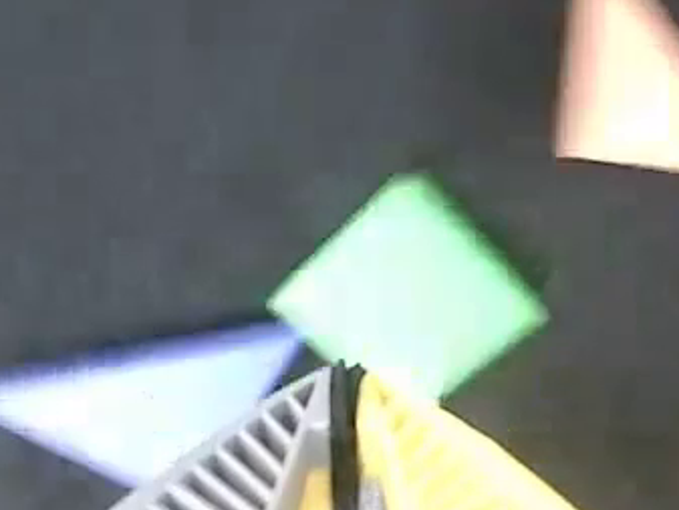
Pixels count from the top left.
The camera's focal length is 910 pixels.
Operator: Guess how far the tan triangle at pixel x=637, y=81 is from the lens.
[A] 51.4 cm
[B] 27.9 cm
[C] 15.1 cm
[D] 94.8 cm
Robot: [C] 15.1 cm
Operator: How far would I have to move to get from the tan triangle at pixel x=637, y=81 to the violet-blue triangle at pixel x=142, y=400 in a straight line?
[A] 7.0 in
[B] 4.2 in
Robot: [B] 4.2 in
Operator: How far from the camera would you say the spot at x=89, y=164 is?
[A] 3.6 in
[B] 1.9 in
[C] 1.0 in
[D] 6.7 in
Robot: [D] 6.7 in
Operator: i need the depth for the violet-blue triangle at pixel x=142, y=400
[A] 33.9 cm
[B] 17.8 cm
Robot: [B] 17.8 cm
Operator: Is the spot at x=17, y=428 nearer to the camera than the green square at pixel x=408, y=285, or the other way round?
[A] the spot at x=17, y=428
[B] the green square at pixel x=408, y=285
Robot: [B] the green square at pixel x=408, y=285
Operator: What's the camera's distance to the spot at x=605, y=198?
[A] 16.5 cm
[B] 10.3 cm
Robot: [A] 16.5 cm
